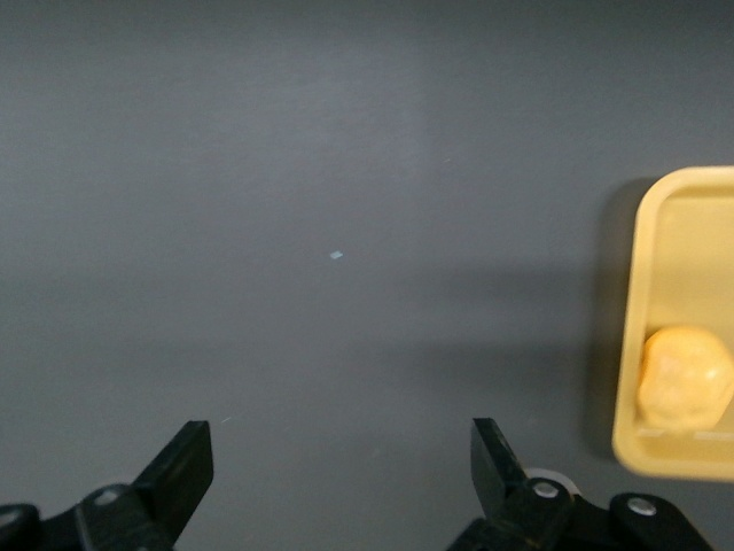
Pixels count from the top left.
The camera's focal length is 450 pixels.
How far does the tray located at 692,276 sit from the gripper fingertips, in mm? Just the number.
361
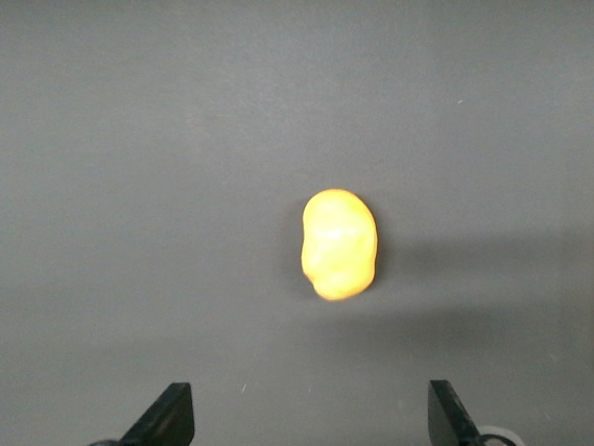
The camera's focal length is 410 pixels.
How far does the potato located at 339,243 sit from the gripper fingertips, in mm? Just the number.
182
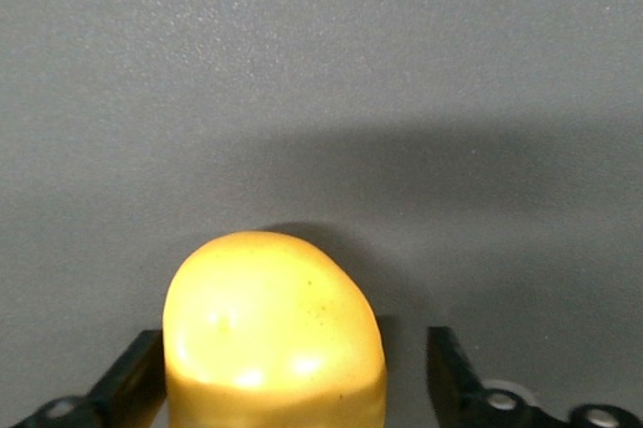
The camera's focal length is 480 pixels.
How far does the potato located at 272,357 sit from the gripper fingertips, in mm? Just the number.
52
